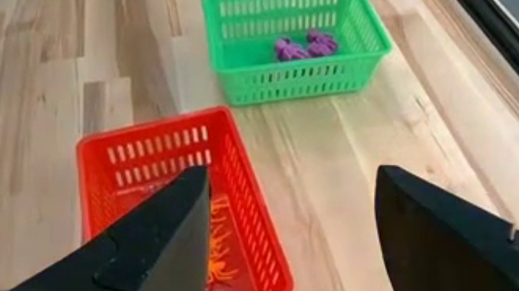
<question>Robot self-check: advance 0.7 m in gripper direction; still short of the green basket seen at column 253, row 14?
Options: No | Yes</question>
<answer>No</answer>
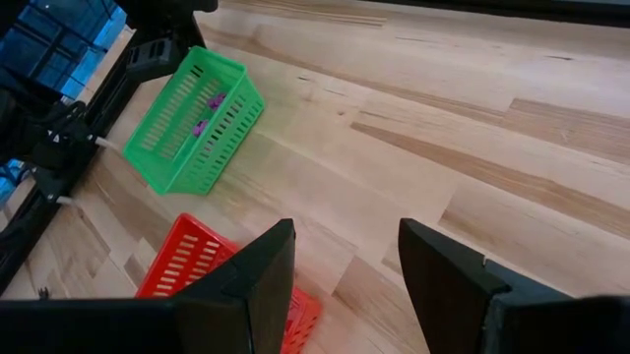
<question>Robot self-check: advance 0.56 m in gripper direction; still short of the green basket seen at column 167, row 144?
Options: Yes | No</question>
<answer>No</answer>
